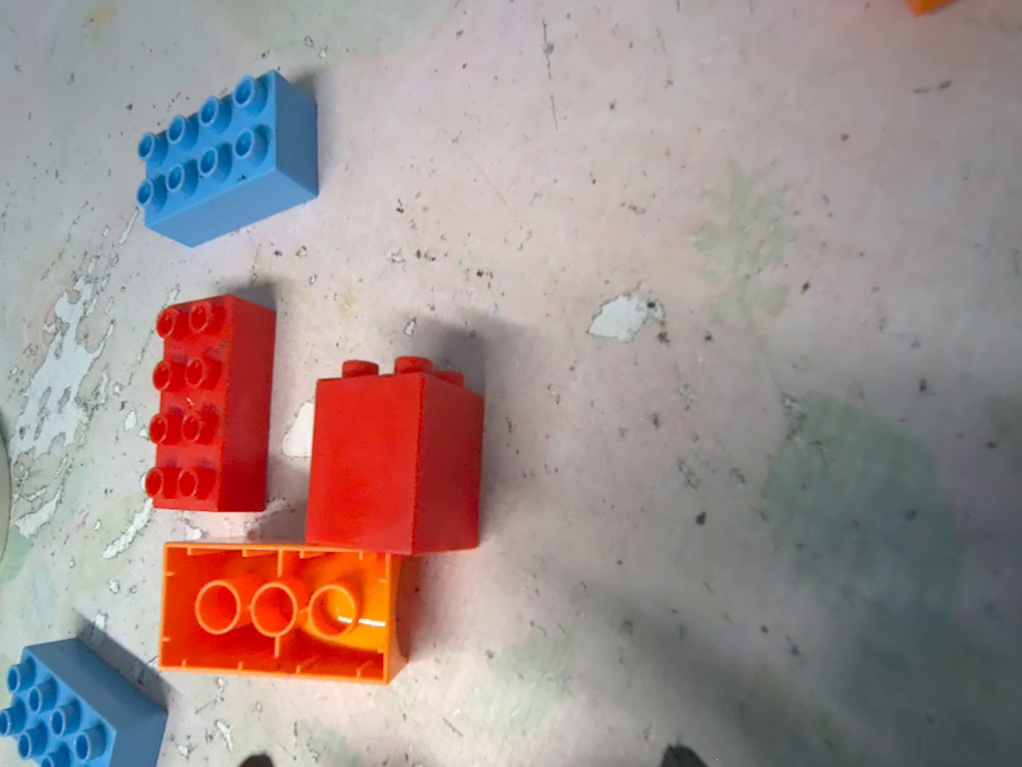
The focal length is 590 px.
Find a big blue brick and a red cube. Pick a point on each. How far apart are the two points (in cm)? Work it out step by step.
Big blue brick: pixel (231, 161), depth ≈ 19.1 cm
Red cube: pixel (395, 447), depth ≈ 13.5 cm
Gap in the image plane ≈ 10.4 cm
Depth gap = 19.1 - 13.5 = 5.6 cm
Straight-line distance = √(gap in the image plane² + depth gap²) = √(10.4² + 5.6²) = 11.8 cm
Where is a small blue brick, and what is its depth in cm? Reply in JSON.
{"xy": [85, 724], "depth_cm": 20.5}
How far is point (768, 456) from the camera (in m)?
0.126
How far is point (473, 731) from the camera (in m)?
0.154
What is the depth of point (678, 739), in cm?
13.0
